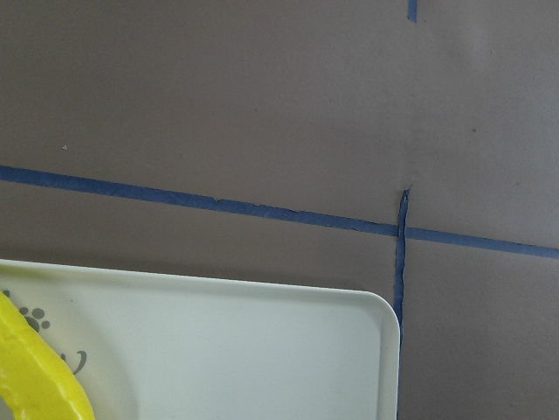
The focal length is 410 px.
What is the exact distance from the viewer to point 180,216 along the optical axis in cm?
30.1

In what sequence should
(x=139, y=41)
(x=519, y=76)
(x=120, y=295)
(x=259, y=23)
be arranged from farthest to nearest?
(x=519, y=76), (x=259, y=23), (x=139, y=41), (x=120, y=295)

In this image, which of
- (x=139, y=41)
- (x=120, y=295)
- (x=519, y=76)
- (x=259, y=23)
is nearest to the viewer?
(x=120, y=295)

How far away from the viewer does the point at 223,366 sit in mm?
297

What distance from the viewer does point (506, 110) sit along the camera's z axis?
0.42 metres

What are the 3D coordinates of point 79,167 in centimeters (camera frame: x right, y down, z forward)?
(-14.0, -3.1, 28.4)

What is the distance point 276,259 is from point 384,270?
0.10 meters

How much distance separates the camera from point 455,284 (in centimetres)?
37.2

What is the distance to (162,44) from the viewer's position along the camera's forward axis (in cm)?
31.3

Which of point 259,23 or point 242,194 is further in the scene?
point 259,23

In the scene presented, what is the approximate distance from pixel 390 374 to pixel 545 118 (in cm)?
32.0

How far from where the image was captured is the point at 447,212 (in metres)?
0.38

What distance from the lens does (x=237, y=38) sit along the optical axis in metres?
0.33

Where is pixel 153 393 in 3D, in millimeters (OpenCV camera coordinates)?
(-87, 125, 280)

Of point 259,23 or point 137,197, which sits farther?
point 259,23

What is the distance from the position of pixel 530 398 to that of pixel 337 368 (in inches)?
8.18

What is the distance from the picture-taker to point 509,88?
1.386 feet

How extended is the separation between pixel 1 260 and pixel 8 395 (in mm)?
81

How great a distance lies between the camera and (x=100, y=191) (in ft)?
0.94

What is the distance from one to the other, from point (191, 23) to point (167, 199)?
0.14m

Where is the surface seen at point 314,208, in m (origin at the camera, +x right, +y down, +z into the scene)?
(0.028, -0.003, 0.336)

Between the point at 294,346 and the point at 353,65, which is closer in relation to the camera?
the point at 294,346

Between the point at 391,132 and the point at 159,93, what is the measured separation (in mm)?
203
